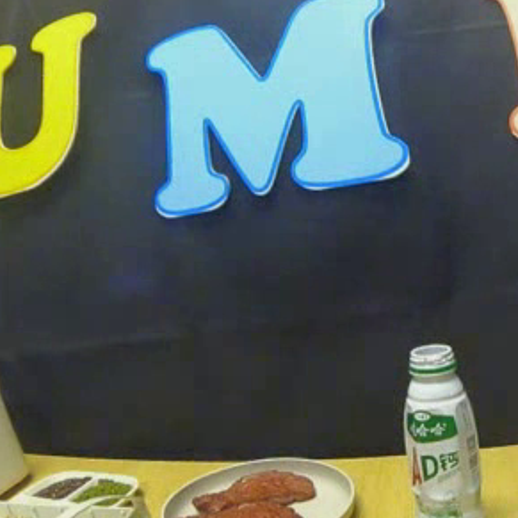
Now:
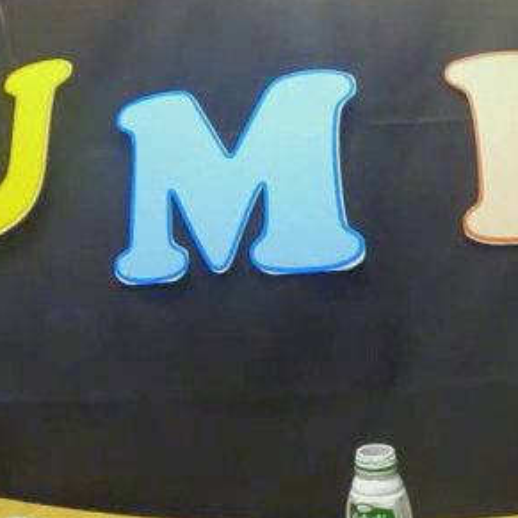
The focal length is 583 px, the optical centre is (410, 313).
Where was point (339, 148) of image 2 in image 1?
[373, 60]
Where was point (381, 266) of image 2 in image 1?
[428, 173]
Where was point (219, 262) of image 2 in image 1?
[261, 184]
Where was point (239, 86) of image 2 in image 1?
[265, 14]
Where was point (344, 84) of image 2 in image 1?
[372, 0]
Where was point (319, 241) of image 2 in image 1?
[362, 151]
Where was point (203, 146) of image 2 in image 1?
[236, 74]
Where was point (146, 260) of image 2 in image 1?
[187, 191]
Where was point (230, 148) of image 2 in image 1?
[262, 72]
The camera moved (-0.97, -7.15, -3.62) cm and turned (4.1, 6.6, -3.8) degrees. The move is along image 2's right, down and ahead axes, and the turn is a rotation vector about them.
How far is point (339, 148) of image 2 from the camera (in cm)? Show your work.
Same point in image 1: (373, 60)
Lens distortion: too large to triangulate
Estimated depth ≈ 71.0 cm
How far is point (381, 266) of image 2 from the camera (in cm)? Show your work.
Same point in image 1: (428, 173)
Lens distortion: too large to triangulate
Estimated depth ≈ 71.9 cm
